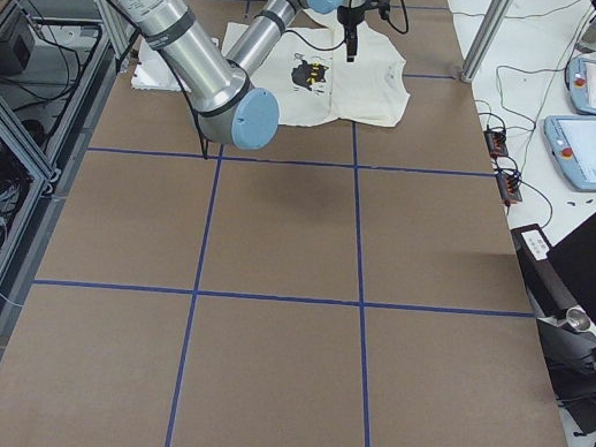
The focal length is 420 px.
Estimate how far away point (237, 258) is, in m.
1.074
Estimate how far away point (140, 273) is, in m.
1.052
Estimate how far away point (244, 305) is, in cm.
100.5
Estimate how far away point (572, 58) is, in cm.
165.1
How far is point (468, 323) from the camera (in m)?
0.982
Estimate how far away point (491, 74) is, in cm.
162.0
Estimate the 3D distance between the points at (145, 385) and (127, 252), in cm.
32.1
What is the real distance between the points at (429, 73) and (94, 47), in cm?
206.8
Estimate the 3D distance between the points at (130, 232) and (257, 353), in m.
0.453
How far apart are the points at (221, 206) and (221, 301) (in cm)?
26.0
